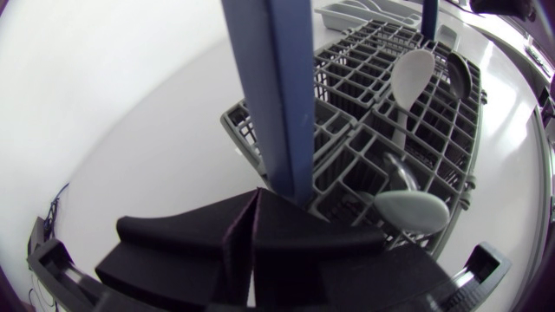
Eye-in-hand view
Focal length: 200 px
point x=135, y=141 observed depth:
0.35 meters.
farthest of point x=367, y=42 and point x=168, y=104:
Point x=168, y=104.
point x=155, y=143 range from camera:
0.33 meters.
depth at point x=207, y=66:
0.46 meters.
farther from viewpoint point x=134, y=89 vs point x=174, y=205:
Point x=134, y=89.
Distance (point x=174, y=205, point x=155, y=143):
0.15 meters.
